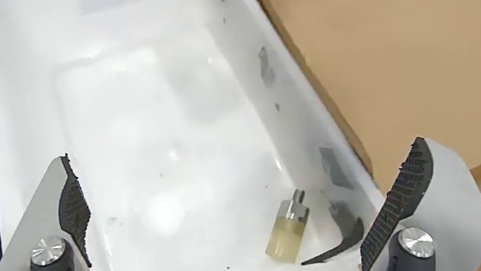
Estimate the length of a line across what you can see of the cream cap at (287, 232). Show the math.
True span: about 5.9 cm
Opposite edges: (279, 261), (301, 190)
Span in the image = sqrt((301 - 279)^2 + (261 - 190)^2) = 74 px
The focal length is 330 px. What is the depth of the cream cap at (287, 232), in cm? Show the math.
Depth = focal length * true span / span in the image = 330 * 5.9 / 74 = 26.3 cm
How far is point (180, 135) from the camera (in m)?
0.314
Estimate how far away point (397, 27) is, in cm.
31.0
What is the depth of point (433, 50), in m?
0.297
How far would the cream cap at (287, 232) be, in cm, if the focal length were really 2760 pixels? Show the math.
Depth = focal length * true span / span in the image = 2760 * 5.9 / 74 = 220.1 cm
